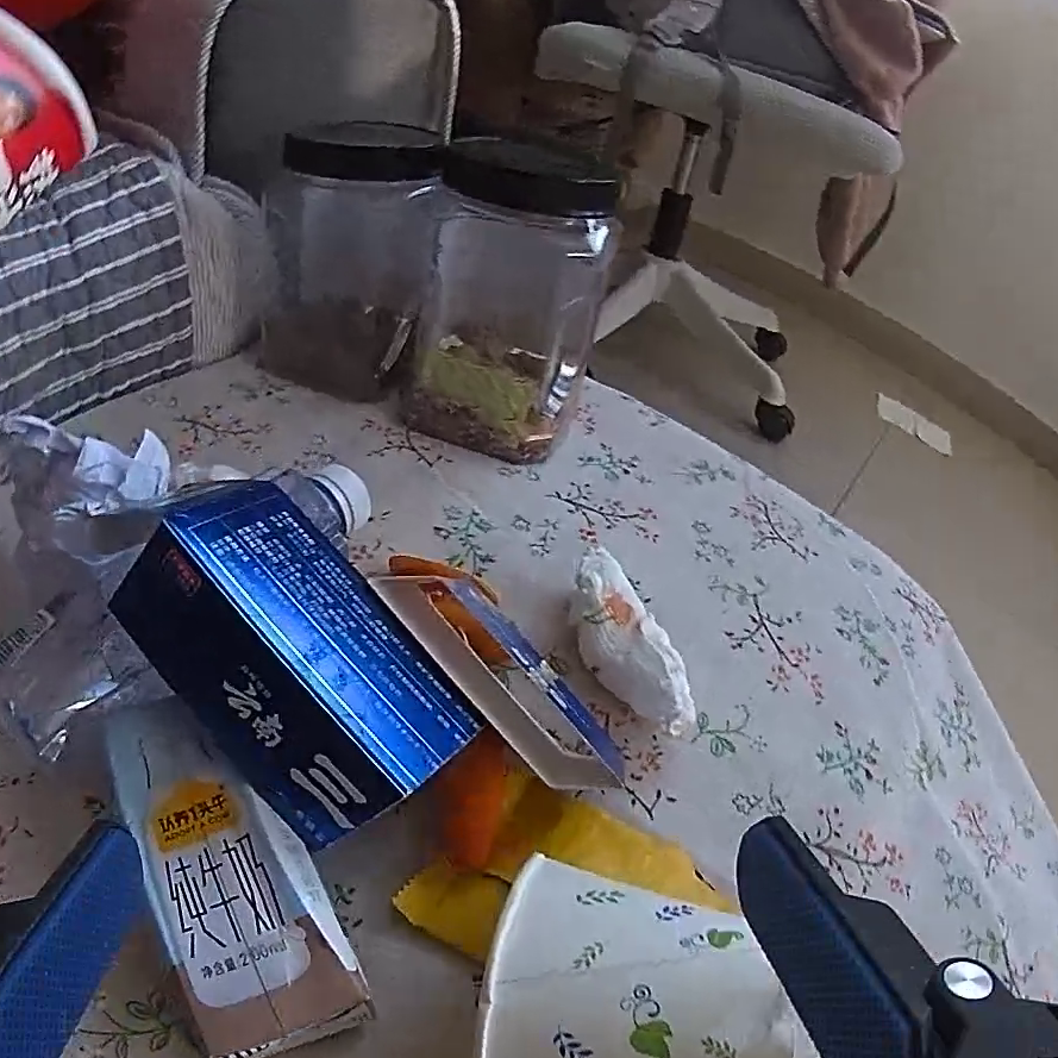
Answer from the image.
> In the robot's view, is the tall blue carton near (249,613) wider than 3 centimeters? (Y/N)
Y
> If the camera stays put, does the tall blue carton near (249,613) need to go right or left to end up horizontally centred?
Right
